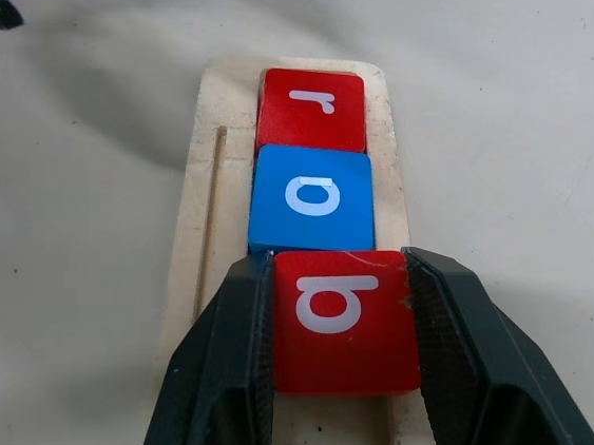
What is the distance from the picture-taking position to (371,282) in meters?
0.090

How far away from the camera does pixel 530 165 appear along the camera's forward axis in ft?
0.431

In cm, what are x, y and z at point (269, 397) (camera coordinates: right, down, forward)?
(-0.5, 3.1, 7.4)

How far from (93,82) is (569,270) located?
0.154m

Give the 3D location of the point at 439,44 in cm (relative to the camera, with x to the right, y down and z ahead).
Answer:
(5.3, -6.7, 15.5)

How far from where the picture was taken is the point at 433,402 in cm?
7.7

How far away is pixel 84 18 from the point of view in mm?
147

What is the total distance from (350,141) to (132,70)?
78mm

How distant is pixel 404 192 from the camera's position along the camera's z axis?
0.399ft

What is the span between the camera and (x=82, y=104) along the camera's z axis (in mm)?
128

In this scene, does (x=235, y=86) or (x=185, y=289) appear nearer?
(x=185, y=289)

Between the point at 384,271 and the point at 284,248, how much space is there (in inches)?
0.95

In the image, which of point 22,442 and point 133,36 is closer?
point 22,442

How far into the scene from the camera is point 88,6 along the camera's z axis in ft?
0.494

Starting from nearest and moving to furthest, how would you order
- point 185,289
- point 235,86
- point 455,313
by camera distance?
point 455,313 → point 185,289 → point 235,86

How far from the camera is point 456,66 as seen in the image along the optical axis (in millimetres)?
149

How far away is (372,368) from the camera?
0.268 ft

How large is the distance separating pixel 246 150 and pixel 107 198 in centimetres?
4.0

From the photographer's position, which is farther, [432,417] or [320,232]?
[320,232]

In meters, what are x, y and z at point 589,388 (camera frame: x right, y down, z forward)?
(0.070, 0.040, 0.099)

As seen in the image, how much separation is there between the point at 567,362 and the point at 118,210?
0.120m

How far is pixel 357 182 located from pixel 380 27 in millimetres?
81

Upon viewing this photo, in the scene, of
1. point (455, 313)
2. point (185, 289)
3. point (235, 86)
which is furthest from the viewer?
point (235, 86)
